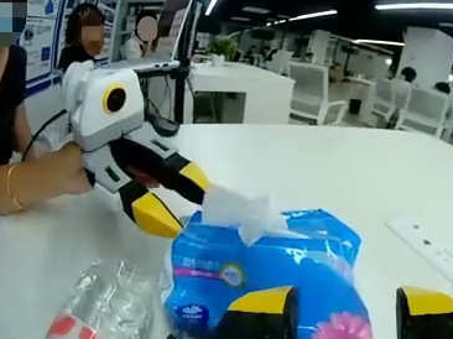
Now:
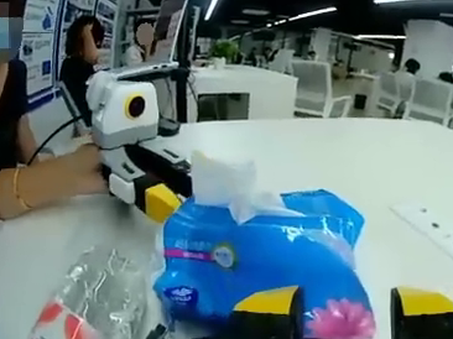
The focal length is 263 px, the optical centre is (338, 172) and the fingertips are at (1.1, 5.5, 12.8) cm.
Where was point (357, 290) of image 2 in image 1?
[357, 305]
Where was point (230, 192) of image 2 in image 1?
[241, 217]
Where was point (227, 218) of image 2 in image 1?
[235, 239]
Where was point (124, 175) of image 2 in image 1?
[108, 183]
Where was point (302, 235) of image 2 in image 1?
[307, 257]
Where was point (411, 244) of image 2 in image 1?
[404, 260]
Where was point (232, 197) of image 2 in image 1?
[242, 221]
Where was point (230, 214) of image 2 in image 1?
[239, 236]
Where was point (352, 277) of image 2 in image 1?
[353, 294]
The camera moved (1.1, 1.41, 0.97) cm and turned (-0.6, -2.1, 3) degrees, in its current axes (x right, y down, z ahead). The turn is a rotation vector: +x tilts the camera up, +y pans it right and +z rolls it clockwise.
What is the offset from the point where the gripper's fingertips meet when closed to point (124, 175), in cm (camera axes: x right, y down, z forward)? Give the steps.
Same point in image 1: (108, 183)
Lens distortion: too large to triangulate
Estimated depth ≈ 18.2 cm
Right of the camera ≈ -19.7 cm
Down from the camera ≈ 0.2 cm
From the fingertips = (right, down, depth) - fingertips = (-19.7, 0.2, 18.2) - (1.1, 5.5, 12.8) = (-20.8, -5.3, 5.4) cm
Is that point where the fingertips would close? no
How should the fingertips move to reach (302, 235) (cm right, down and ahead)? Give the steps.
Same point in image 1: (307, 257)
Lens distortion: small
With the camera's turn undone = (307, 257) rotated by (0.6, 2.1, -3) degrees = (321, 255)
Disparity in y = 255 - 235 = 20 px
Pixels from centre = 255 - 172 = 83 px
Depth = (focal length × move down - pixels from centre × move ahead) / disparity = (263 × 1.41 - 83 × 0.97) / 20 = (370.83 - 80.51) / 20 = 290.32 / 20 = 14.5 cm
Right of the camera = (x - centre x) × depth / focal length = (302 - 338) × 14.5 / 263 = -2.0 cm
Down from the camera = (y - centre y) × depth / focal length = (235 - 172) × 14.5 / 263 = 3.5 cm
From the fingertips = (right, down, depth) - fingertips = (-2.0, 3.5, 14.5) - (1.1, 5.5, 12.8) = (-3.1, -2.0, 1.7) cm
Is that point where the fingertips would close? no
